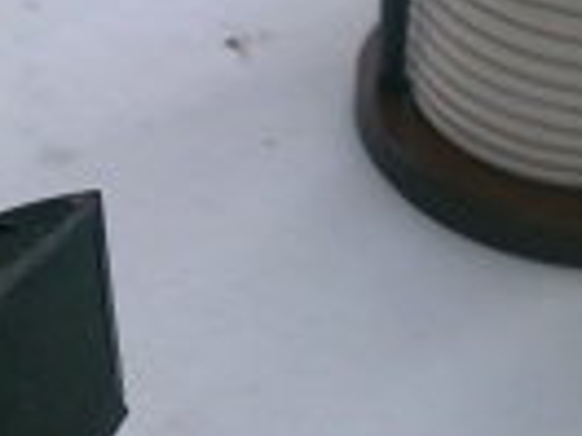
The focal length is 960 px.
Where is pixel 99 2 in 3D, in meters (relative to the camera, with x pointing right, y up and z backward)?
(-0.052, 0.060, -0.276)

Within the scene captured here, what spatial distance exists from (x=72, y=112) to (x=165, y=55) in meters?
0.032

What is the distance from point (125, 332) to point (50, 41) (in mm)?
105

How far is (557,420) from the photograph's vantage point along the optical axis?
6.65 inches

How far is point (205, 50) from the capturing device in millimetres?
258

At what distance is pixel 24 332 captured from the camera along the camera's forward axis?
86mm

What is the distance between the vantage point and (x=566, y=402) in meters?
0.172

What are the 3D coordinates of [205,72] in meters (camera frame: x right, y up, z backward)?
(-0.021, 0.037, -0.251)

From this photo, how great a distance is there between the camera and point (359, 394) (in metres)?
0.174

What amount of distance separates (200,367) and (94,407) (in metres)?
0.077

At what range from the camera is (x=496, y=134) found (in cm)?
20.0

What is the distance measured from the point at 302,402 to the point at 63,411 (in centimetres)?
8.4

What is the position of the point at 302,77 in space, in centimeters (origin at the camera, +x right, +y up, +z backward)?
(0.4, 3.6, -25.0)

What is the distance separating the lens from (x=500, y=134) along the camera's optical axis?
0.199 metres

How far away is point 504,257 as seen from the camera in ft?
0.656

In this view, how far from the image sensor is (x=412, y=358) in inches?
7.08

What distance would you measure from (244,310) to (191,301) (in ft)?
0.034
